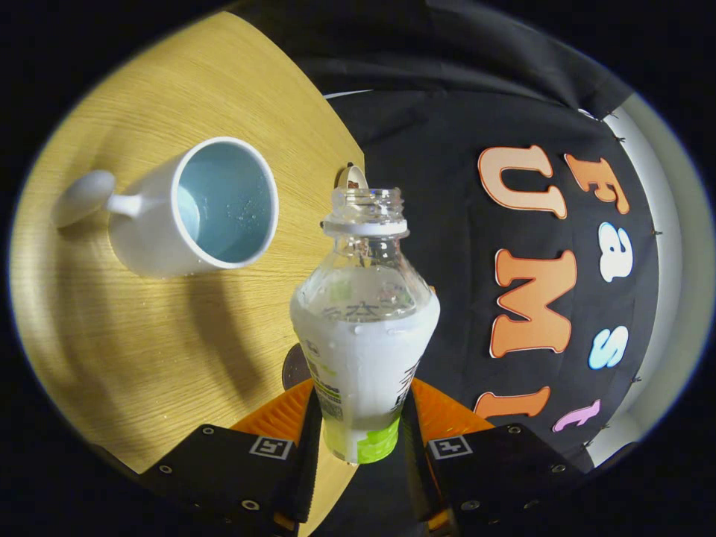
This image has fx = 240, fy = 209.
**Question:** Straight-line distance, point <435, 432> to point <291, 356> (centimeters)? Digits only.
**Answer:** 29.2

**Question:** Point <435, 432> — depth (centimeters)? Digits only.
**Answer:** 7.4

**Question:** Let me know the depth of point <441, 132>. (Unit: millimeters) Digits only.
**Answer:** 703

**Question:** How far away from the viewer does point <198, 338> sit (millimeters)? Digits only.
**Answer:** 172

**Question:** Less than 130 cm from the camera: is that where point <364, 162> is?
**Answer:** Yes.

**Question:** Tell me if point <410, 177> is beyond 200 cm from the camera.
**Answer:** No.

